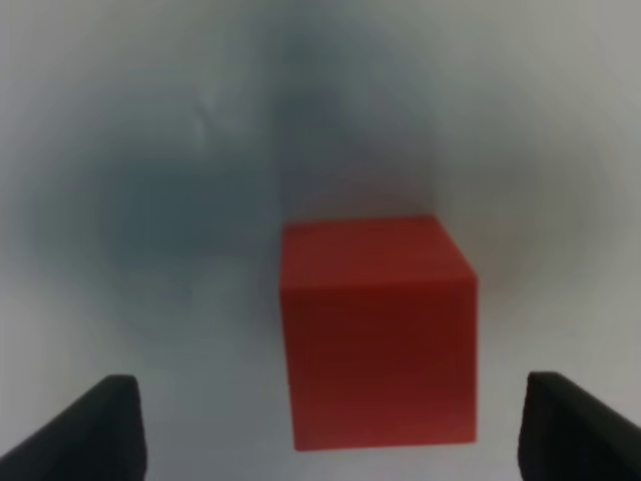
Looking through the camera, the red block @ column 376, row 331 is about 124 mm away.
Looking through the camera, pixel column 14, row 134 is about 148 mm away.
Looking through the camera, pixel column 1, row 102 is about 146 mm away.
Looking through the camera, pixel column 439, row 151 is about 153 mm away.
Looking through the camera, pixel column 217, row 99 is about 147 mm away.
Looking through the camera, pixel column 501, row 35 is about 145 mm away.
Pixel column 17, row 68 has a depth from the camera of 143 mm.
distance from the red block @ column 376, row 331 to pixel column 217, row 99 is roughly 68 mm
